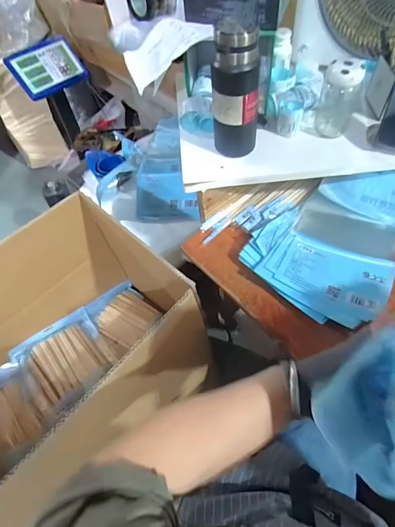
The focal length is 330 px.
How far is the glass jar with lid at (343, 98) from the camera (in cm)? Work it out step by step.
Endpoints: (348, 59), (330, 138)
Physical span ≈ 15.8 cm
Apparent span = √((348 − 330)² + (138 − 59)²) = 81 px
Depth = focal length × physical span ÷ apparent span = 330 × 15.8 ÷ 81 = 64.4 cm
